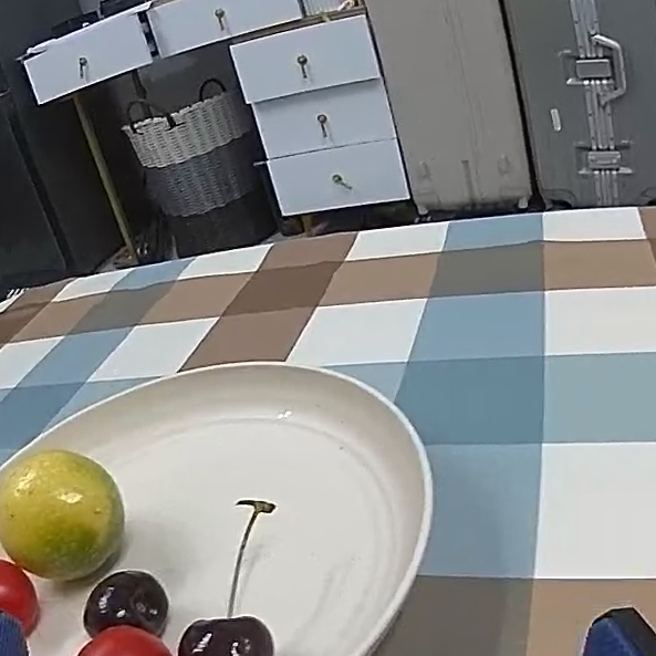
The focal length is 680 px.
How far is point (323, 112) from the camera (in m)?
1.510
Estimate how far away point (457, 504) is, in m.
0.234
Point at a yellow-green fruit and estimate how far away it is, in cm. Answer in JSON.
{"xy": [61, 512], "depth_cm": 22.0}
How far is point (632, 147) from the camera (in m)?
1.277
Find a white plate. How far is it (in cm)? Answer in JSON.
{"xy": [313, 443], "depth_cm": 27.3}
